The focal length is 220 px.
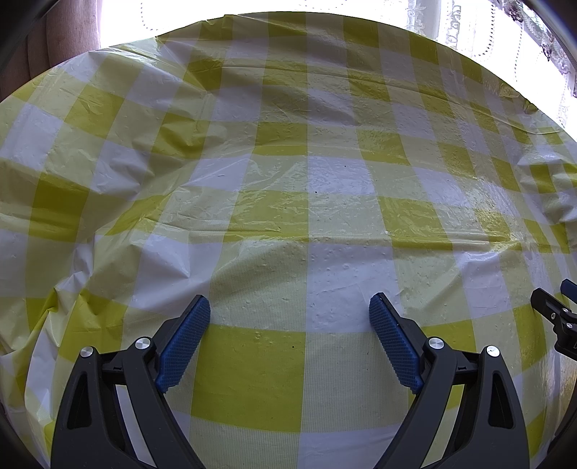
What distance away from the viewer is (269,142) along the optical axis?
0.224 metres

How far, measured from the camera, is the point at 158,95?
0.184 meters

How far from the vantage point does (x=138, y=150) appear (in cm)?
17.7

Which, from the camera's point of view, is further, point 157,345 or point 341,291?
point 341,291

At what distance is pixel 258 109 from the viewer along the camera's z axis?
231 millimetres

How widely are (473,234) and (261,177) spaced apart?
199 millimetres

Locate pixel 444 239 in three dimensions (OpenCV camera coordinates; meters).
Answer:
(0.122, 0.000, 0.147)

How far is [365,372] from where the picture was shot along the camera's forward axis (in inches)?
3.79

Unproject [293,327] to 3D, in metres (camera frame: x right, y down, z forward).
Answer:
(0.001, 0.047, 0.113)

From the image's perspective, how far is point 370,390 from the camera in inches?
3.52

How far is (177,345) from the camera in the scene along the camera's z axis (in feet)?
0.244

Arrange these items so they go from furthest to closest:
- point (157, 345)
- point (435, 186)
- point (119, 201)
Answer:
point (435, 186), point (119, 201), point (157, 345)

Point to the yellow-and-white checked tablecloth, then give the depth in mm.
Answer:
(288,216), 160 mm

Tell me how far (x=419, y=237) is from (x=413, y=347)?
0.347ft

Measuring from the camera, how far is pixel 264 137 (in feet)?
0.742

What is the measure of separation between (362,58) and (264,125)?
193 mm

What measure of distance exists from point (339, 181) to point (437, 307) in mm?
128
